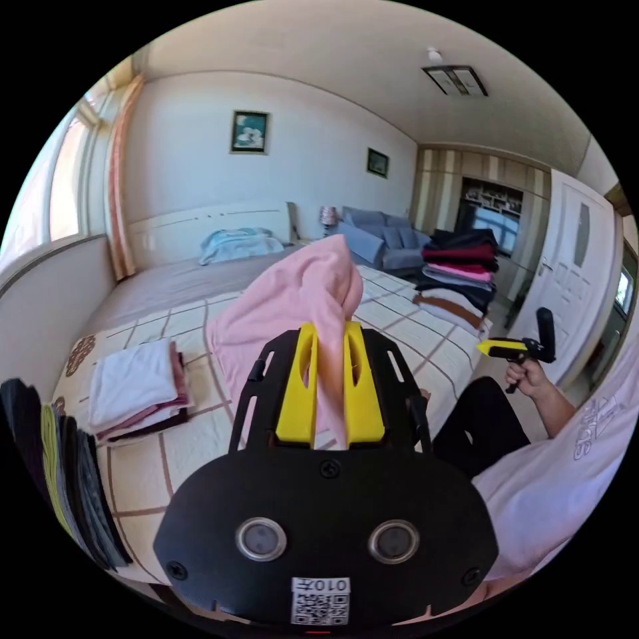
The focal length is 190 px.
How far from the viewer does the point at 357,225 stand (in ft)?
9.76

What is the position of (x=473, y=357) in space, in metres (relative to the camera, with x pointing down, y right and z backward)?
(0.149, 0.721, -0.709)

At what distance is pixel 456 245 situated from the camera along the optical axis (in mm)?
724

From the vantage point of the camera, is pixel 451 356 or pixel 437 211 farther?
pixel 437 211

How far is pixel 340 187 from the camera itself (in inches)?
110.78

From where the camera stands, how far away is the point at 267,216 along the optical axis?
237.5 centimetres

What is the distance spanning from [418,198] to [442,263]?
4.77 meters

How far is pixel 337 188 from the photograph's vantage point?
109.69 inches

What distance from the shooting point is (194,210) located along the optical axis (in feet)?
5.91

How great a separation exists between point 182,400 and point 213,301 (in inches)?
29.35

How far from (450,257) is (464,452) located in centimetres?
84.7

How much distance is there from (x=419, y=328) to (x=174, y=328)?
119.3cm

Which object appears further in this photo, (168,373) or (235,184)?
(235,184)

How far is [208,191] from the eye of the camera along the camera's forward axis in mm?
1794

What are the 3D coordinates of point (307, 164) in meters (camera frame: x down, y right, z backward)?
(-2.544, -0.228, -2.297)

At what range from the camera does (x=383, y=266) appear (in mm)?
2720

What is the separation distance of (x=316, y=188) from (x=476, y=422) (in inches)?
135.51

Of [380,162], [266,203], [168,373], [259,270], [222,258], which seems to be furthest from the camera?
[380,162]

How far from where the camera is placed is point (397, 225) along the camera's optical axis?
368.5 cm

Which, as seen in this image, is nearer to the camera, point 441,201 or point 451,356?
point 451,356

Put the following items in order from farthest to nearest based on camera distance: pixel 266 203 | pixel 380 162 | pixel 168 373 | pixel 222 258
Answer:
pixel 380 162, pixel 266 203, pixel 222 258, pixel 168 373

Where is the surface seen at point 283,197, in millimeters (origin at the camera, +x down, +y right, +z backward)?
(-1949, -582, -2411)

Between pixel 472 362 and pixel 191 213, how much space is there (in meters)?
3.08
